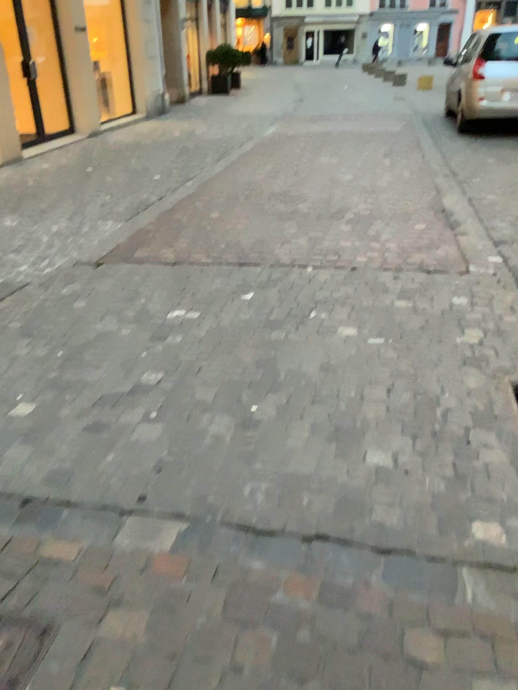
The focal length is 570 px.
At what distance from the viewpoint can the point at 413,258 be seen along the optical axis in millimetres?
3896

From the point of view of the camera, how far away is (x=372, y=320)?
299 centimetres

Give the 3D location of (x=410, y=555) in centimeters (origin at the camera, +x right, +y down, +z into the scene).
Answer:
(43, 61, 160)

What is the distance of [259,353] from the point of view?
8.79 feet

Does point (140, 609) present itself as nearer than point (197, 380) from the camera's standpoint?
Yes

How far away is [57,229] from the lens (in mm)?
4684

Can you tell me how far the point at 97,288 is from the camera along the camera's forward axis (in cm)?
357

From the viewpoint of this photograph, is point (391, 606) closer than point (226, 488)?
Yes

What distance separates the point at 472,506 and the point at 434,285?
1937 millimetres

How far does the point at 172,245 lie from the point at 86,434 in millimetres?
2356

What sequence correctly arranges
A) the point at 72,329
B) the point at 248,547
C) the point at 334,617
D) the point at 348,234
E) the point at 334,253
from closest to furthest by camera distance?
1. the point at 334,617
2. the point at 248,547
3. the point at 72,329
4. the point at 334,253
5. the point at 348,234

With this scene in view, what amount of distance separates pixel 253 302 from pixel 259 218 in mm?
1553

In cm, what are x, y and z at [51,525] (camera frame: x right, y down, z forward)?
(-63, 57, 172)

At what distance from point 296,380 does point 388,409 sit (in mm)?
416

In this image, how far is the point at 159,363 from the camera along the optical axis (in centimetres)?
262

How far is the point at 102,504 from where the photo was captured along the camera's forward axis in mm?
1802

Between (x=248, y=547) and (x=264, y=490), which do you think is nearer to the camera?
(x=248, y=547)

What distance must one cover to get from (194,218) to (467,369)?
2829 millimetres

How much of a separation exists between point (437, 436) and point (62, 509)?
4.35 feet

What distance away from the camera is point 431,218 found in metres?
4.55

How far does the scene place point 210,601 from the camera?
1461 mm

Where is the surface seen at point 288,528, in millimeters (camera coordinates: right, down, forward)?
(92, 569, 1695)

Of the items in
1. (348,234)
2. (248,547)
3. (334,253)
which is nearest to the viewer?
(248,547)
